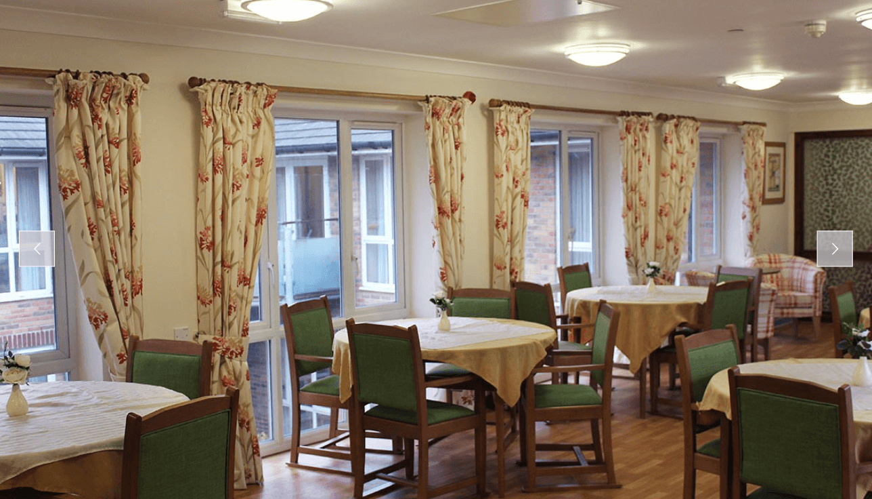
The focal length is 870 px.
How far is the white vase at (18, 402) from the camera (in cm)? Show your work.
Edges: (16, 384), (16, 416)
Real size: about 12.4 cm
Apparent size = 416 - 384 = 32 px
Distance from the camera = focal length * real size / apparent size = 870 * 12.4 / 32 = 337.1 cm
